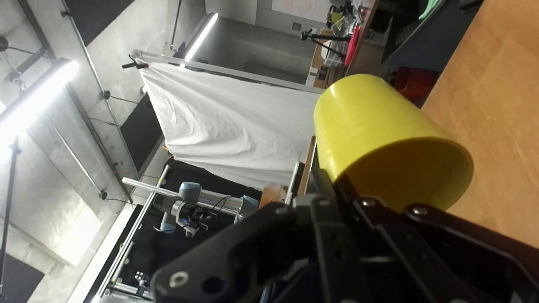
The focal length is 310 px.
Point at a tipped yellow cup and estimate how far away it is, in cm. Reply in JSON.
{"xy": [377, 120], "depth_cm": 15.4}
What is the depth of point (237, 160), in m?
2.65
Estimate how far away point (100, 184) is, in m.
5.14
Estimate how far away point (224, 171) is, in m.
2.83
